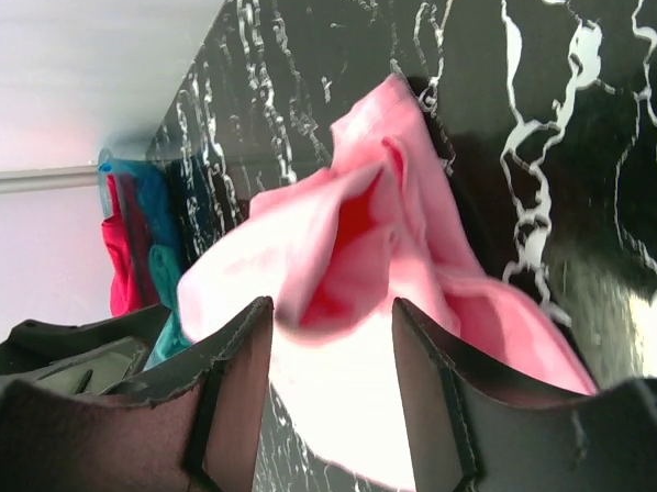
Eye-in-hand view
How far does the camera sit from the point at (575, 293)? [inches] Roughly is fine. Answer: I'd estimate 6 in.
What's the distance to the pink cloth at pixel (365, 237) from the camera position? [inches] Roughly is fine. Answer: Maybe 7 in.
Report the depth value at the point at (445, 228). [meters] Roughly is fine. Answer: 0.19 m.
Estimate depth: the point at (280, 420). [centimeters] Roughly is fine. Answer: About 44 cm from the camera.
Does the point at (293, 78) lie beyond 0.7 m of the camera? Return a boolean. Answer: false
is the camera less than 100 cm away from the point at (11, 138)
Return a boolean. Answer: true
